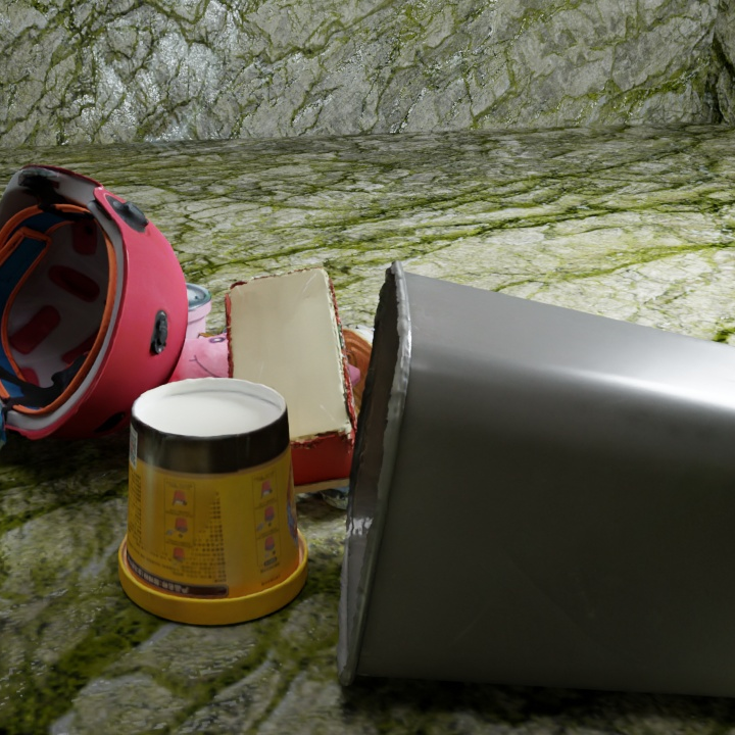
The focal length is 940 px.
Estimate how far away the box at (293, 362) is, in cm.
68.2
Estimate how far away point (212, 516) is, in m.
0.513
